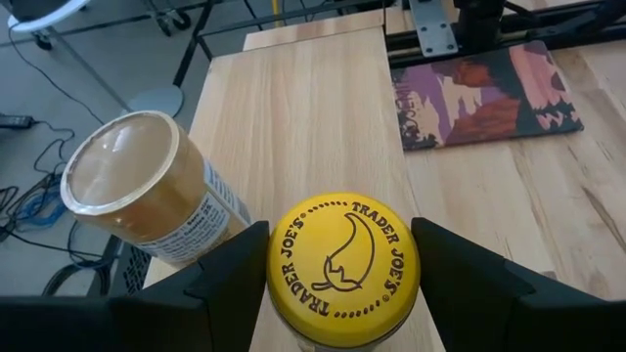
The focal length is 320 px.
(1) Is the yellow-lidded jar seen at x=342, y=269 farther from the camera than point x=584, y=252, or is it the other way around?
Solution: point x=584, y=252
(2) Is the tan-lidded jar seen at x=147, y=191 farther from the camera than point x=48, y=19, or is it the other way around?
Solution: point x=48, y=19
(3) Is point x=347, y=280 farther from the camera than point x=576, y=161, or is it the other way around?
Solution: point x=576, y=161
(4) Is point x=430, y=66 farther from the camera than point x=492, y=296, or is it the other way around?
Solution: point x=430, y=66
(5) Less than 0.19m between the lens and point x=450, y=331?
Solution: yes
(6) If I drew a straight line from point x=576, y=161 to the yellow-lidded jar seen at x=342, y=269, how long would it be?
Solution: 0.399m
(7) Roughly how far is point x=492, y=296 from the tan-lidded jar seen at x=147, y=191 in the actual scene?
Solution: 0.124m
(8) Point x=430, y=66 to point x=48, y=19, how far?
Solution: 1.492m
